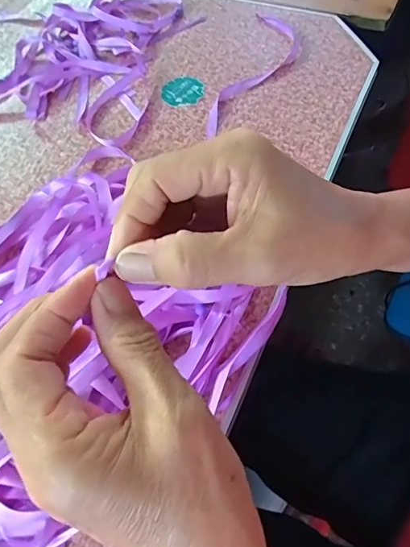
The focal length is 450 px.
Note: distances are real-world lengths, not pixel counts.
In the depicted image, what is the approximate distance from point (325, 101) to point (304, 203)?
0.280m

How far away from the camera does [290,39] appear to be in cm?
47.2

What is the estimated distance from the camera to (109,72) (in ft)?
1.598

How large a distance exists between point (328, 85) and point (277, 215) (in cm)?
31.0

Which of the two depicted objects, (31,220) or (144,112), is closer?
(31,220)

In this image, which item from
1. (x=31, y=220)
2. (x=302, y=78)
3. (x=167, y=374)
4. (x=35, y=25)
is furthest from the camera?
(x=35, y=25)

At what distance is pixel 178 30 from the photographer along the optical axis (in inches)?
19.99

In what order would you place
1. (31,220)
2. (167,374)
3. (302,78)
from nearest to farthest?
(167,374), (31,220), (302,78)

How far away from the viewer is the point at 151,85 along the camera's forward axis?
1.541ft

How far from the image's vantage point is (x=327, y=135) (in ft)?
1.326

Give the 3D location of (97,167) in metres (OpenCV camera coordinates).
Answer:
(-0.101, -0.105, 0.431)

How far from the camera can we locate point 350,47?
1.479 feet

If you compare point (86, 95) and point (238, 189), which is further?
point (86, 95)

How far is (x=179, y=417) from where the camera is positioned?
0.182m

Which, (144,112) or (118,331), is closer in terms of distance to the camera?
(118,331)

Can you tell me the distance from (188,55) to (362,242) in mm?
372

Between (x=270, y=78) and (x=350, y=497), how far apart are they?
425 mm

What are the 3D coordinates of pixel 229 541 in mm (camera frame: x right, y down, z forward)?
(10, 95, 185)

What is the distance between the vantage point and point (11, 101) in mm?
487

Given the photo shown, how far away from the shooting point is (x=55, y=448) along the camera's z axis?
0.556 ft

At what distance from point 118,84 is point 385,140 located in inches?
40.89

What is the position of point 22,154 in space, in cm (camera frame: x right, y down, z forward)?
(-17.9, -12.2, 44.9)
